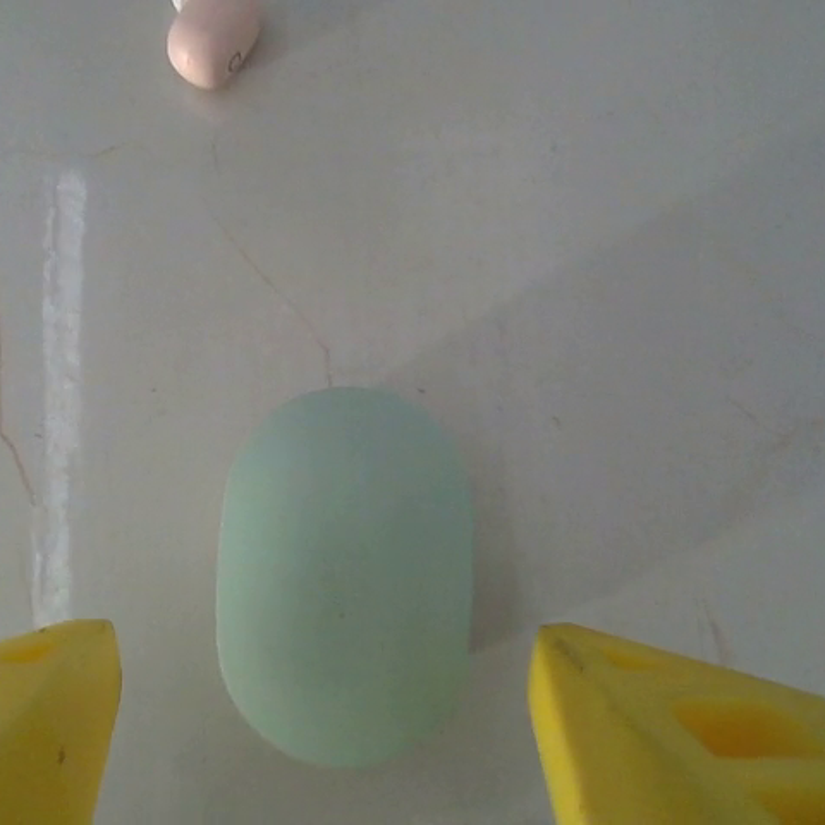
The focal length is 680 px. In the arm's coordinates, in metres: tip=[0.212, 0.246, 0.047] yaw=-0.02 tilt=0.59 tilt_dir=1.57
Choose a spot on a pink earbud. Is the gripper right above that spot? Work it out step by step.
Pink earbud: pixel (212, 42)
Spot straight below the gripper: (324, 622)
Offset right in the image ≈ -0.024 m
Offset up in the image ≈ 0.113 m
Image right, in the arm's axes = (cos(yaw), sin(yaw)) = (cos(-0.02), sin(-0.02)) = (1.000, -0.020)
Image up, in the arm's axes = (-sin(yaw), cos(yaw)) = (0.020, 1.000)
Move = offset right · image right + offset up · image up = -0.024 · (1.000, -0.020) + 0.113 · (0.020, 1.000) = (-0.022, 0.113) m
Goal = tip + move = (0.212, 0.246) + (-0.022, 0.113) = (0.190, 0.359) m
Length of the move = √((-0.022)² + 0.113²) = 0.115 m
Lined up (within 0.02 m)? 0.115 ≥ 0.02, so no
